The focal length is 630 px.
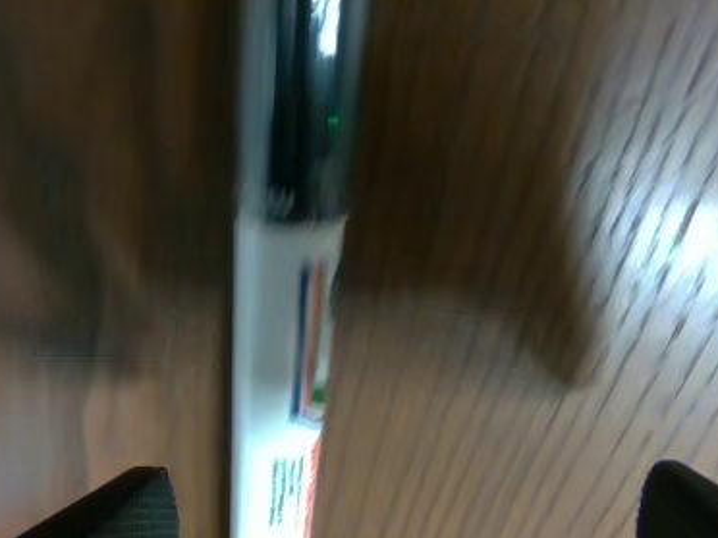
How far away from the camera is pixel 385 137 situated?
0.298 ft

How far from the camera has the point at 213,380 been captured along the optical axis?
0.117 metres

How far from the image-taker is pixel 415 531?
0.132 metres

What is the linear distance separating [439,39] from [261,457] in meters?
0.072

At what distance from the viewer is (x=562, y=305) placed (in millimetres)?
101

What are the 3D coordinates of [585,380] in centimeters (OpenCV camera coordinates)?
(4.0, 2.0, 10.7)

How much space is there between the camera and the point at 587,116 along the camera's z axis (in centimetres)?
8.6

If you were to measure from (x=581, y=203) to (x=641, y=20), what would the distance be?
2.6 cm

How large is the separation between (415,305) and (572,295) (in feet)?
0.084

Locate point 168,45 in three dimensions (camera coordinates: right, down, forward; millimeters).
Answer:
(-26, -31, 88)

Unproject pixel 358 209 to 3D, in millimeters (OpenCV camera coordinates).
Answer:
(0, -9, 97)

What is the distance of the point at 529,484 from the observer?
0.121 metres

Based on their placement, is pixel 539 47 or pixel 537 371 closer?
pixel 539 47

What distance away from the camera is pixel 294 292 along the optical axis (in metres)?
0.089

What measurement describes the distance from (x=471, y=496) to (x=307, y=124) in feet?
0.275

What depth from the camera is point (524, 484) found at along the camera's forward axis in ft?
0.398

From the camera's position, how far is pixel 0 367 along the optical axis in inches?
4.79

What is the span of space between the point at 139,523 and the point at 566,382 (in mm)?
71

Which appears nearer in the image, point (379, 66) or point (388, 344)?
point (379, 66)

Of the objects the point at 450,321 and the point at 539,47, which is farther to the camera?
the point at 450,321
